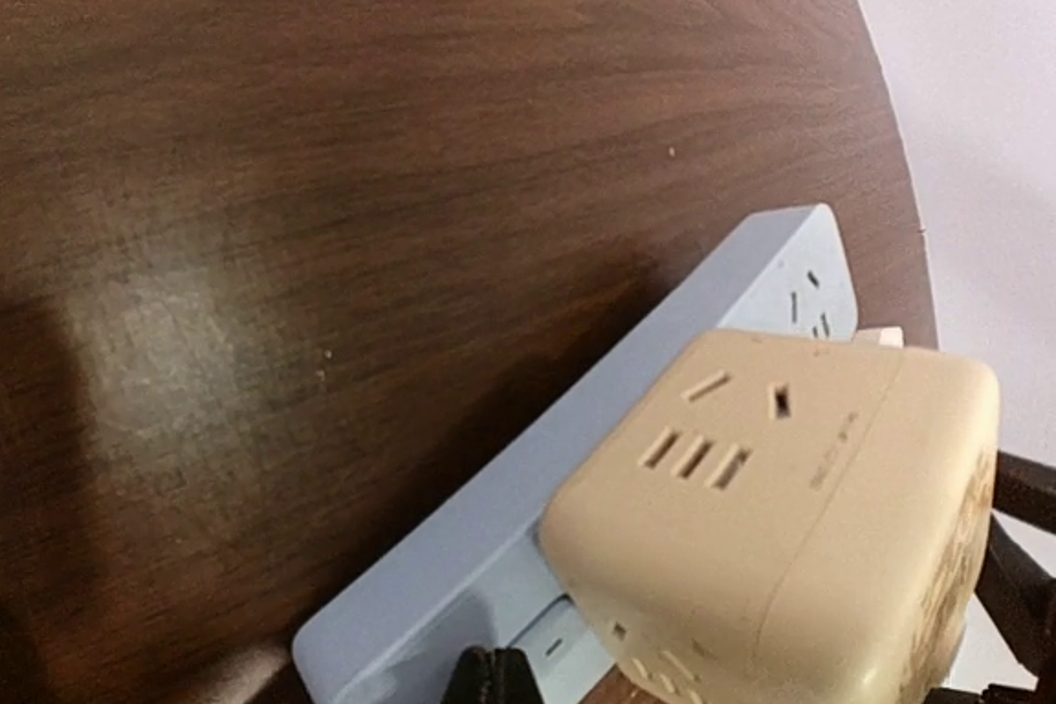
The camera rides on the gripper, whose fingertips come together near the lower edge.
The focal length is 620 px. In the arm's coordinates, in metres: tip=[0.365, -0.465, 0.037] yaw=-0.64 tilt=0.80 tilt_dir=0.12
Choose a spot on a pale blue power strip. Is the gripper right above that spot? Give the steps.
Pale blue power strip: pixel (433, 604)
Spot straight below the gripper: (394, 620)
Offset right in the image ≈ -0.009 m (as if seen from straight overhead; perspective puts the point's pixel right of the landing spot)
Offset up in the image ≈ 0.013 m
Image right, in the arm's axes = (cos(yaw), sin(yaw)) = (cos(-0.64), sin(-0.64)) = (0.802, -0.597)
Image up, in the arm's axes = (-sin(yaw), cos(yaw)) = (0.597, 0.802)
Move = offset right × image right + offset up × image up = -0.009 × (0.802, -0.597) + 0.013 × (0.597, 0.802) = (0.001, 0.016) m
Goal = tip + move = (0.365, -0.465) + (0.001, 0.016) = (0.366, -0.449) m
Length of the move = √(0.001² + 0.016²) = 0.016 m
Lined up (within 0.02 m)? 0.016 < 0.02, so yes
